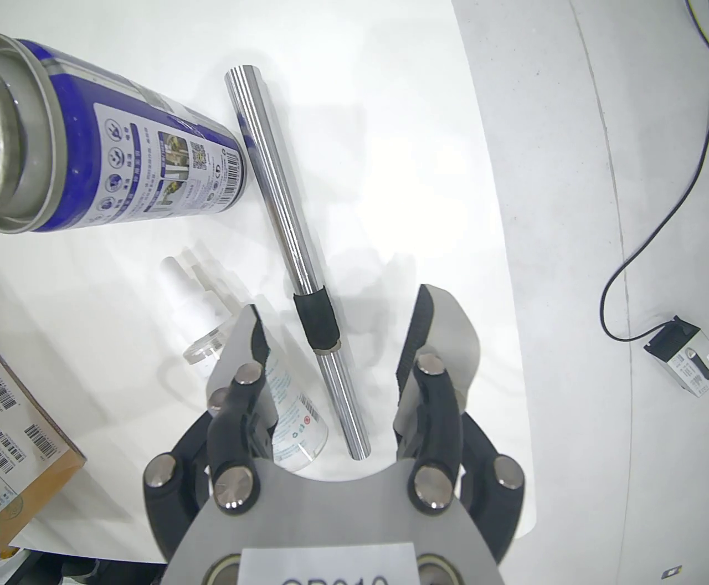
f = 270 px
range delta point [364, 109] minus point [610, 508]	-30 inches
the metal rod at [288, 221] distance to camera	5 inches
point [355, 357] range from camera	7 inches
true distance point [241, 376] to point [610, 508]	59 inches
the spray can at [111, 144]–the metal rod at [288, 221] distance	3 inches
